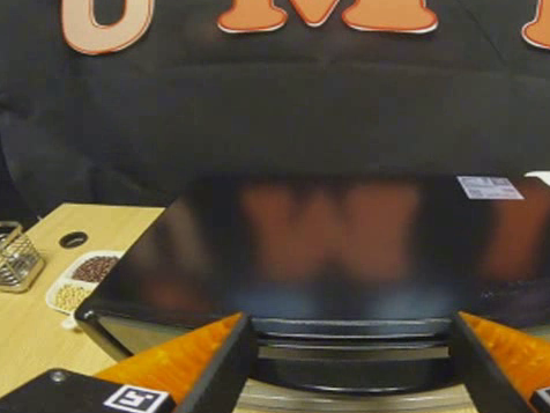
(1) how far pixel (x=60, y=315) from pixel (x=183, y=382)
Answer in centimeters. No need to be exact. Say it as you would aloud.
Solution: forty-seven centimetres
(2) Taking depth into account, what's the distance between pixel (x=281, y=154) and pixel (x=426, y=105) in centimeters? No need to be exact. Say it as you would aloud.
Solution: thirty centimetres
(3) I'd like to know the distance between pixel (x=231, y=112) and pixel (x=321, y=199). Answer in centimeters. No need to be exact. Say it as you would aloud.
Solution: forty-eight centimetres
(4) Pixel (x=281, y=154) — depth in centimeters? No need to be exact. Say it as you would aloud.
Solution: seventy-four centimetres
(5) Quick one: pixel (x=60, y=315) or pixel (x=264, y=139), which is farther out from the camera?
Solution: pixel (x=264, y=139)
